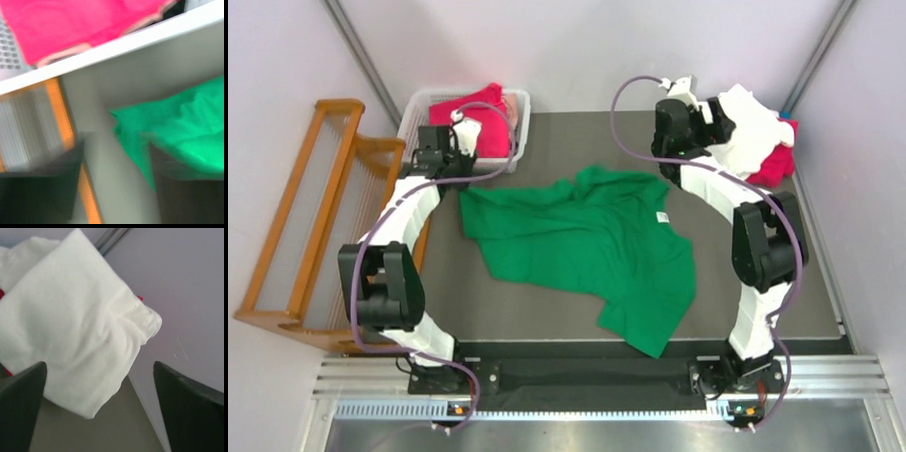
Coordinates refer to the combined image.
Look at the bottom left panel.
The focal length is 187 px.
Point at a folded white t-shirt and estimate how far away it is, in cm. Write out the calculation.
Position in the image: (66, 318)
Endpoints: (22, 278), (123, 379)
Size in pixels = sqrt((123 - 22)**2 + (379 - 278)**2) = 143 px
Physical size ~ 18.7 cm
Distance = focal length * physical size / size in pixels = 187 * 18.7 / 143 = 24.5 cm
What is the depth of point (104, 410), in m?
0.393
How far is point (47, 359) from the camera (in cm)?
24.0
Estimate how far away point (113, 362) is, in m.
0.260
